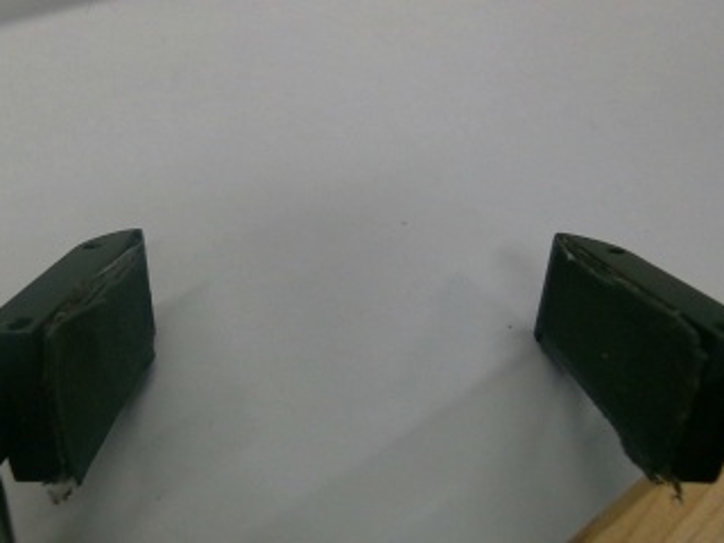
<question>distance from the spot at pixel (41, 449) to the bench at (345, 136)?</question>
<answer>roughly 10.7 cm</answer>
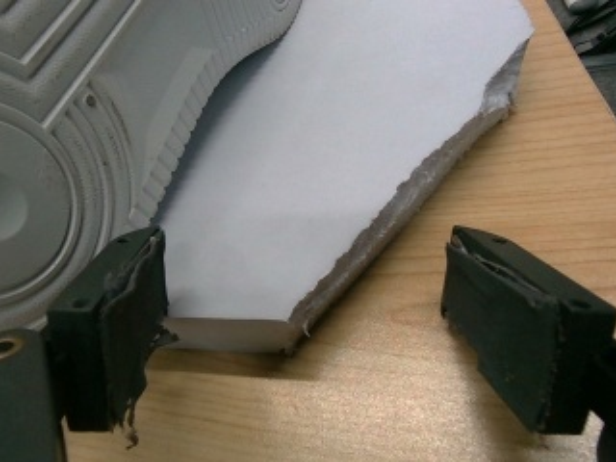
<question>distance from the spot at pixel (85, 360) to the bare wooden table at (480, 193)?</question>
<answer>roughly 11.6 cm</answer>
